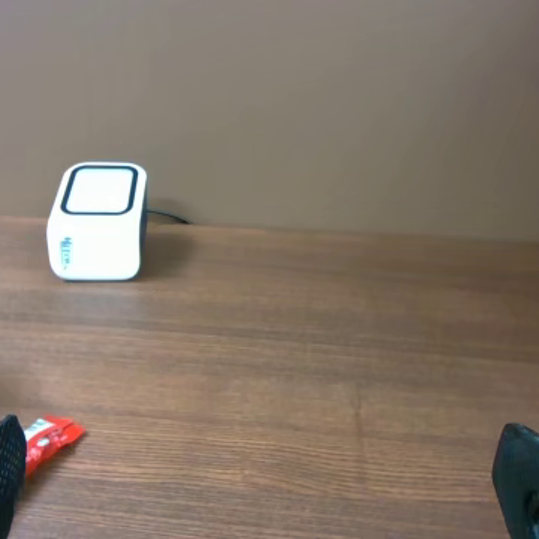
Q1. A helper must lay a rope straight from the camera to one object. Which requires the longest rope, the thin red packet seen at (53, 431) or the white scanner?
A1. the white scanner

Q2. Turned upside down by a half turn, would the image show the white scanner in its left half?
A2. no

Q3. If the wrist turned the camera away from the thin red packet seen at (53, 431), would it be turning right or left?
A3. right

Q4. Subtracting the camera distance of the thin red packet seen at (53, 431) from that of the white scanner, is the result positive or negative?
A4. positive

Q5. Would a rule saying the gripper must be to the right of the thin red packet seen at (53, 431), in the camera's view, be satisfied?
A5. yes

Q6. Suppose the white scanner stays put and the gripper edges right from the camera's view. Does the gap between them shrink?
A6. no

